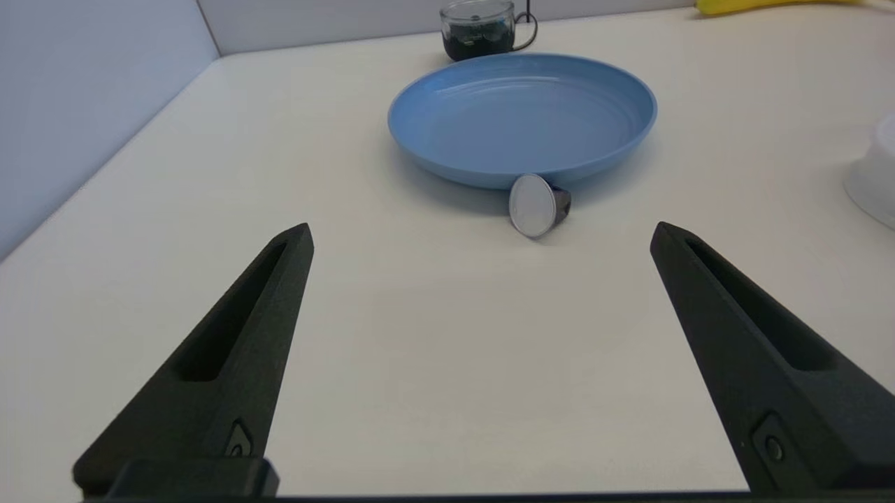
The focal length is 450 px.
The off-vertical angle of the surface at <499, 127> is 88 degrees.
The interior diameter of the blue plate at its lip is 19.2 centimeters.
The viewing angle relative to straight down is 48 degrees.
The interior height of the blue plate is 2.4 centimeters.
